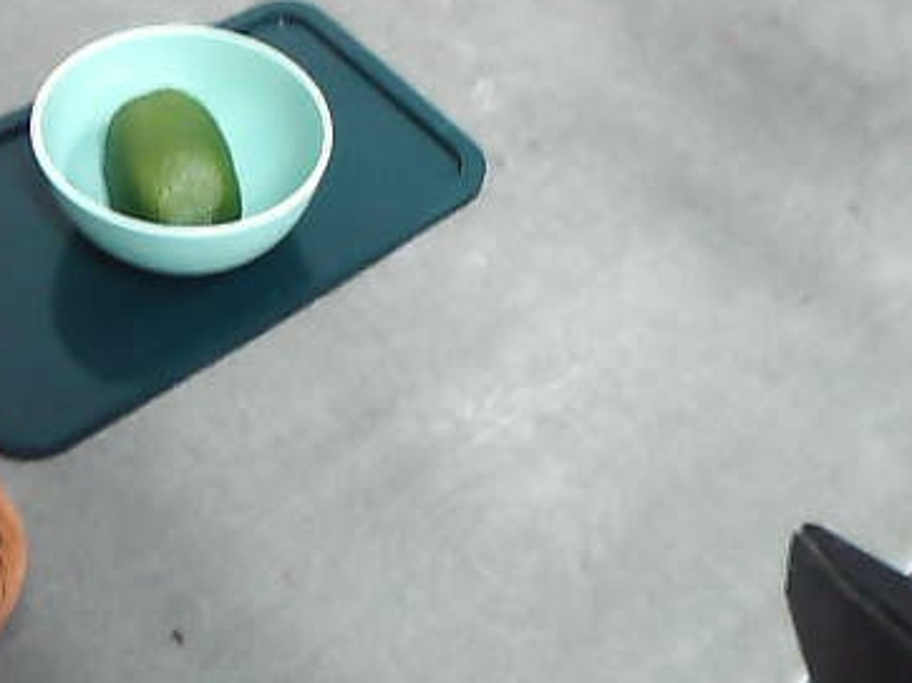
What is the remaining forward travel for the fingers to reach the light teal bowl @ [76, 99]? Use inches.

15.1

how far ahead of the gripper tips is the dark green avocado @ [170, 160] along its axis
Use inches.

13.8

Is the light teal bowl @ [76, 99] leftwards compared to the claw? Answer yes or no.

Yes

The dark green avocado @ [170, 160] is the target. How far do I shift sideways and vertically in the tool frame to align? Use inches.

left by 3.6 and down by 1.7

